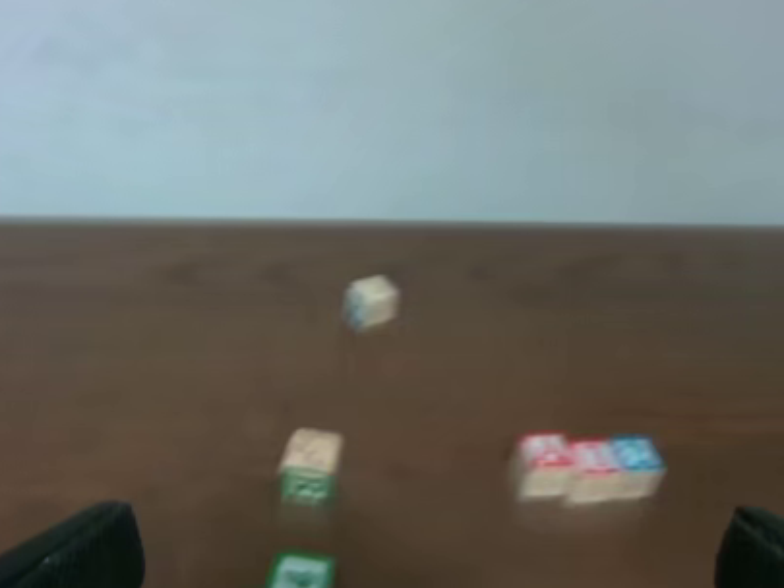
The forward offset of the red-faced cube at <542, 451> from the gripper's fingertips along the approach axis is 26.0 centimetres.
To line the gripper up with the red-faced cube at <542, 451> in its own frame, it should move 7.7 centimetres right and 19.0 centimetres down.
